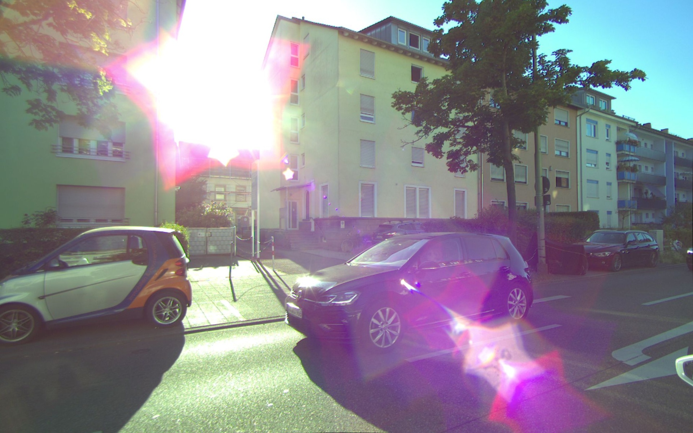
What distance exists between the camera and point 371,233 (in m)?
18.8

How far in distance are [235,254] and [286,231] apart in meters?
5.97

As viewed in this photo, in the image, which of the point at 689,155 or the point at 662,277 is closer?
the point at 662,277

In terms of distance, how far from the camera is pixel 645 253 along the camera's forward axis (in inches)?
551

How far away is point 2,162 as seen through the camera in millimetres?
13203

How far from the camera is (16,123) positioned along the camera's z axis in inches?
528

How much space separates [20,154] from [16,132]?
31.7 inches

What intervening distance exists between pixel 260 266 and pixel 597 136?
3787 cm

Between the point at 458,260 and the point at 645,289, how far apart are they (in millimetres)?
6252

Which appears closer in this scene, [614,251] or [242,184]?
[614,251]

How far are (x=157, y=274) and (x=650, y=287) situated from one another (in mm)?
10922

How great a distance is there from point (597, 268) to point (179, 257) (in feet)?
44.7

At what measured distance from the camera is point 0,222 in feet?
43.1

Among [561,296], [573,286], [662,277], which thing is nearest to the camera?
[561,296]

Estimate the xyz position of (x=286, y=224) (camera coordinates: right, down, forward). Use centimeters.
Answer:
(-447, 40, 2537)

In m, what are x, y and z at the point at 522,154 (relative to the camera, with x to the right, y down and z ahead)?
(14.41, -5.21, 29.65)

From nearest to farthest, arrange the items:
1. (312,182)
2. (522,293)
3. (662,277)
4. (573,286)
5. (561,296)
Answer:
(522,293)
(561,296)
(573,286)
(662,277)
(312,182)

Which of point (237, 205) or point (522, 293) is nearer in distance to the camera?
point (522, 293)

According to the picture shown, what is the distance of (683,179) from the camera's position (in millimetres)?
47302

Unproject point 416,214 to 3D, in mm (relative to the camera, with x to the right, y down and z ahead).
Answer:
(4515, -277, 23765)

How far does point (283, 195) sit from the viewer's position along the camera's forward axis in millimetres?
25111

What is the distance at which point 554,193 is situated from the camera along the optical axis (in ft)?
105

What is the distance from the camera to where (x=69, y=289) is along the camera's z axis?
508 cm
